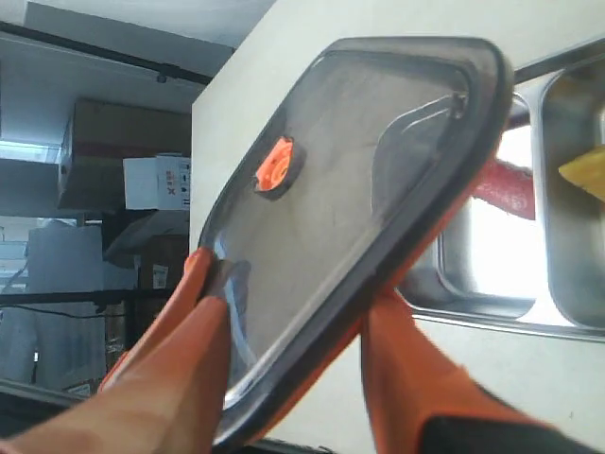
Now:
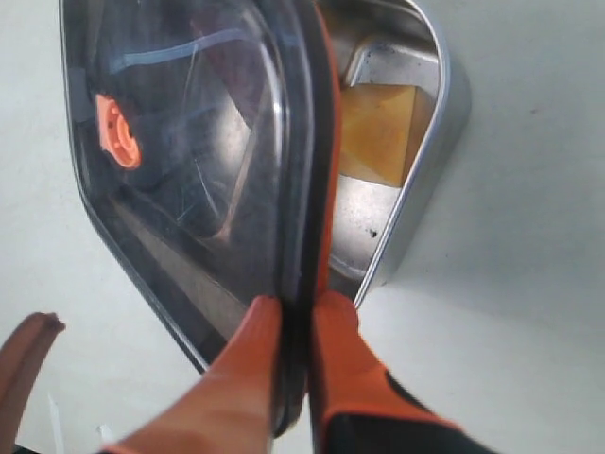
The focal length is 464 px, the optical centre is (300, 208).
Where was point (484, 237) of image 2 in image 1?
out of view
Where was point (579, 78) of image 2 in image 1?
out of view
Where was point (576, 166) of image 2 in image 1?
out of view
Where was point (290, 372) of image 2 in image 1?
on the gripper
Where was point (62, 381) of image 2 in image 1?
[293, 433]
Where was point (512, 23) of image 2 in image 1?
out of view
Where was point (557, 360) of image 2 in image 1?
out of view
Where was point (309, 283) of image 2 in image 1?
moved
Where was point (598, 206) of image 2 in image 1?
out of view
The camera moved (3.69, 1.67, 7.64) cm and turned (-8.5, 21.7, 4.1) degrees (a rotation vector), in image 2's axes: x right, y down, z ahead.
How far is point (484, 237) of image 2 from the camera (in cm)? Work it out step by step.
In image 1: out of view, so can't triangulate
Depth ≈ 21.0 cm
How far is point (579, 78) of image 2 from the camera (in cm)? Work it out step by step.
In image 1: out of view, so can't triangulate
Depth ≈ 18.3 cm
